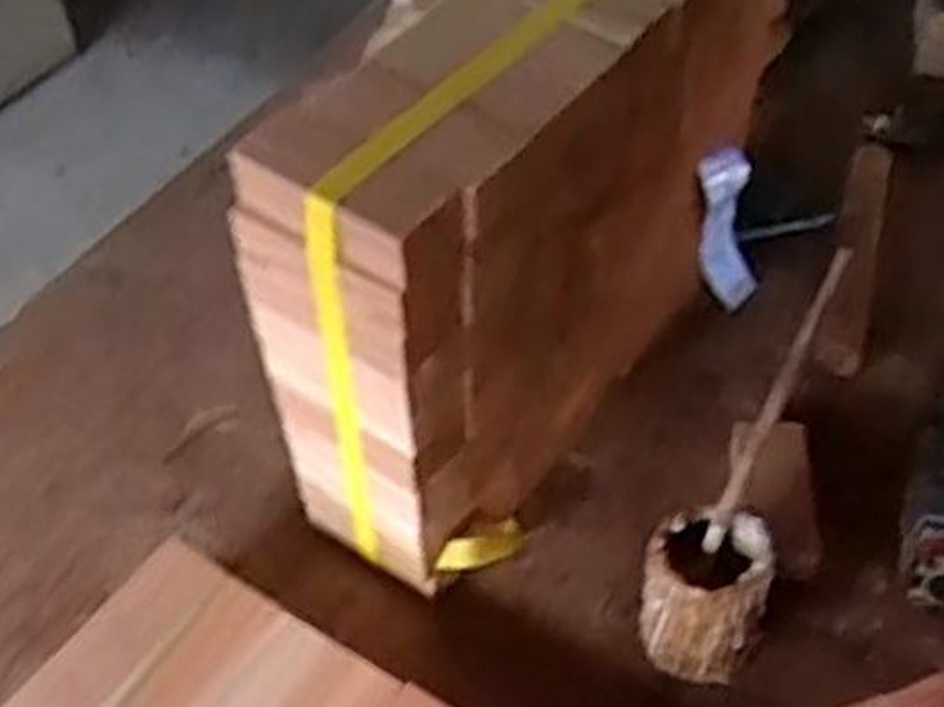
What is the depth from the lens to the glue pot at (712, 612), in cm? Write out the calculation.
Edge pixels: (706, 507), (706, 685)
Real size parallel to the image plane: about 10.1 cm
Size in pixels = 685 - 507 = 178 px
Focal length: about 1200 px
Depth = focal length * real size / size in pixels = 1200 * 10.1 / 178 = 68.1 cm
